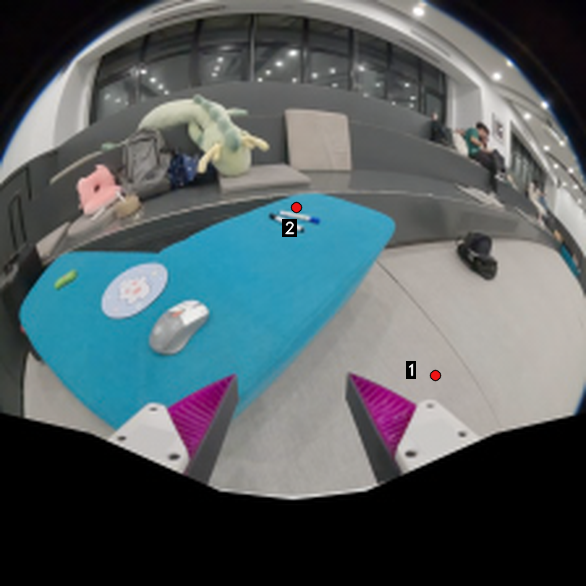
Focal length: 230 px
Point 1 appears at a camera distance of 0.784 m.
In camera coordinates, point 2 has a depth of 0.834 m.
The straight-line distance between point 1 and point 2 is 0.896 m.
